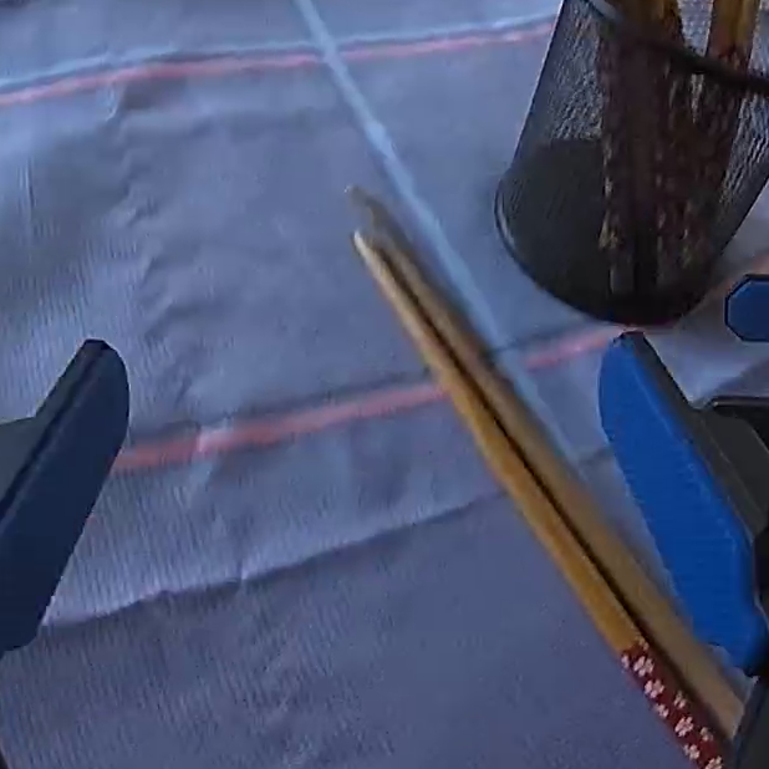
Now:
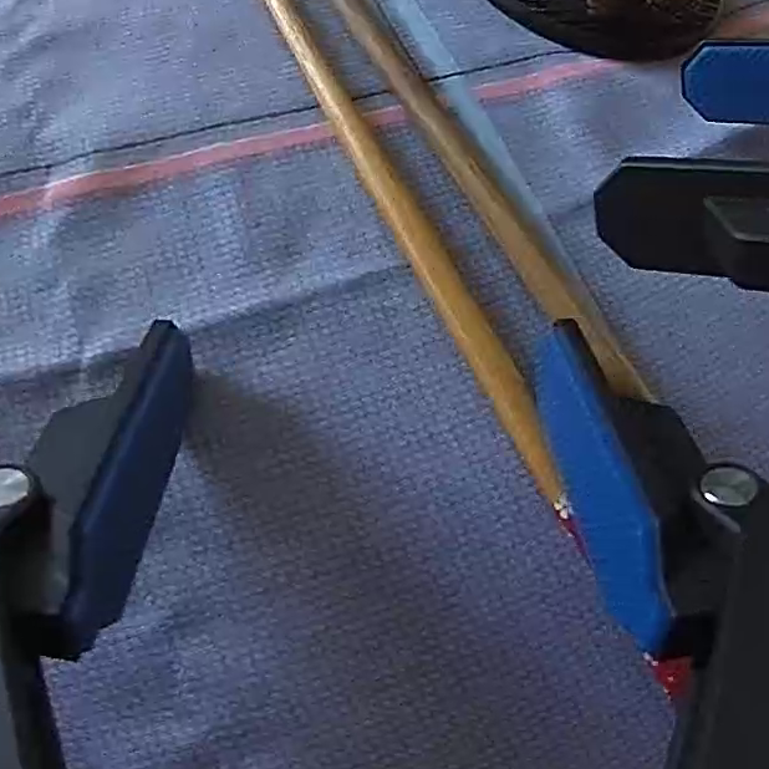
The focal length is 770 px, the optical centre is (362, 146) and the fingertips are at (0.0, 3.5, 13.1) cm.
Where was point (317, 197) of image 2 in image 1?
[411, 449]
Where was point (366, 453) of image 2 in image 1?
[460, 637]
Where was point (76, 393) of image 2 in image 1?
[235, 600]
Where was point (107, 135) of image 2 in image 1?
[245, 398]
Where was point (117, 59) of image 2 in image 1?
[243, 331]
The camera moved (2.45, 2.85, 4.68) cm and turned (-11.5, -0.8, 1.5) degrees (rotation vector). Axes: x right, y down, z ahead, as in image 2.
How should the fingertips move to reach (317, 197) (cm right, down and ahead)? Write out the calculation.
Match in image 1: (411, 449)
Lens distortion: significant, but it mostly cancels in the depth
Without the rotation = (411, 449) rotated by (11.5, 0.8, -1.5) degrees = (424, 280)
Shift in x = 424 − 317 = 107 px
Pixels from centre = 424 − 362 = 62 px
Depth = (focal length × move right − pixels from centre × move ahead) / shift = (770 × 2.45 − 62 × 4.68) / 107 = (1886.5 − 290.16) / 107 = 1596.34 / 107 = 14.9 cm
Right of the camera = (x − centre x) × depth / focal length = (317 − 362) × 14.9 / 770 = -0.9 cm
Down from the camera = (y − centre y) × depth / focal length = (197 − 146) × 14.9 / 770 = 1.0 cm
Offset = (right, down, depth) − fingertips = (-0.9, 1.0, 14.9) − (0.0, 3.5, 13.1) = (-0.9, -2.5, 1.8) cm
Between the fingers? no
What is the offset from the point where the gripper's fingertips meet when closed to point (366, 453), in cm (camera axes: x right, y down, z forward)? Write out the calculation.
Match in image 1: (460, 637)
Lens distortion: too large to triangulate
Depth ≈ 11.5 cm
Right of the camera ≈ 0.1 cm
Down from the camera ≈ 4.9 cm
Offset = (right, down, depth) − fingertips = (0.1, 4.9, 11.5) − (0.0, 3.5, 13.1) = (0.1, 1.4, -1.6) cm
Between the fingers? yes
